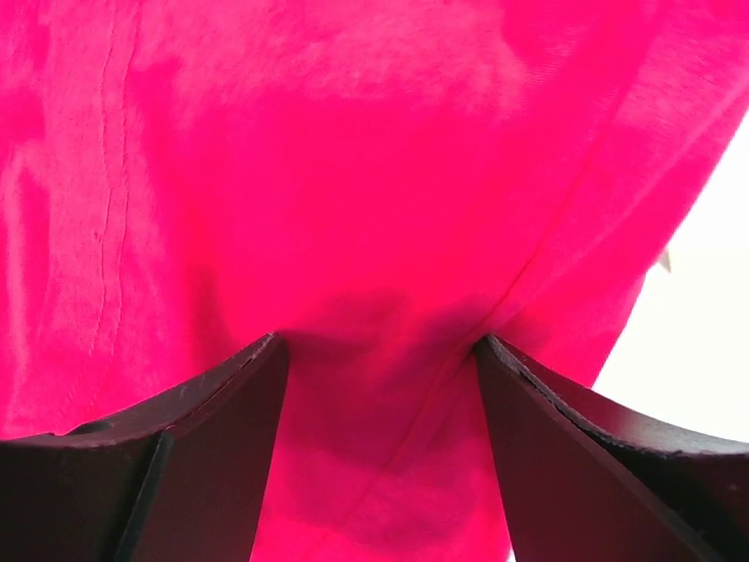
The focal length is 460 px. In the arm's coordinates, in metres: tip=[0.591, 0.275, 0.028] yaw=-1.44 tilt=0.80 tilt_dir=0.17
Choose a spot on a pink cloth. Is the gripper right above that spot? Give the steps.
Pink cloth: pixel (386, 182)
Where the gripper would land: (379, 343)
Gap right in the image ≈ 0.002 m
Gap up in the image ≈ 0.049 m
Image right, in the arm's axes = (cos(yaw), sin(yaw)) = (cos(-1.44), sin(-1.44)) = (0.130, -0.991)
Image up, in the arm's axes = (-sin(yaw), cos(yaw)) = (0.991, 0.130)
Move = gap right · image right + gap up · image up = 0.002 · (0.130, -0.991) + 0.049 · (0.991, 0.130) = (0.049, 0.004) m
New position = tip + move = (0.591, 0.275) + (0.049, 0.004) = (0.640, 0.279) m
Distance to move = √(0.049² + 0.004²) = 0.049 m
Lined up (within 0.02 m)? 0.049 ≥ 0.02, so no
